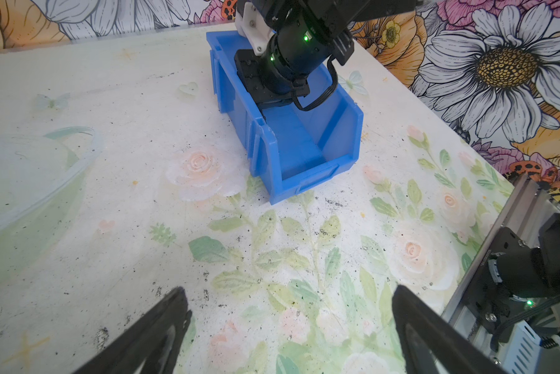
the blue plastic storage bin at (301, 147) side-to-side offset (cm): right by 2.3
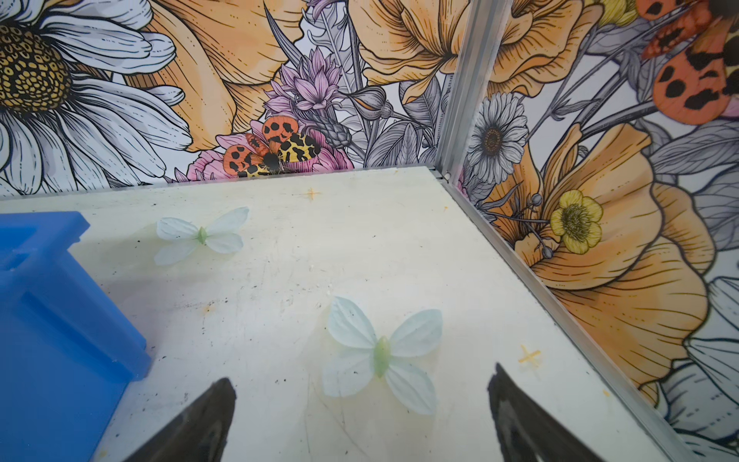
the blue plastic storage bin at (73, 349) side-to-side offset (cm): left by 16.2
